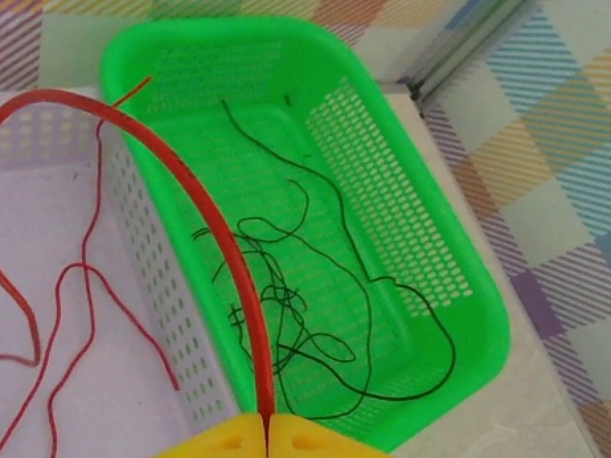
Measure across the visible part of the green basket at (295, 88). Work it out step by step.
True span ≈ 37.0 cm
Edges: (205, 20), (429, 421)
Span in pixels = √((429 − 205)² + (421 − 20)²) = 459 px
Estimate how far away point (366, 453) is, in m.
0.076
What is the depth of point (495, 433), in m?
0.516
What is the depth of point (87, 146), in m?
0.431
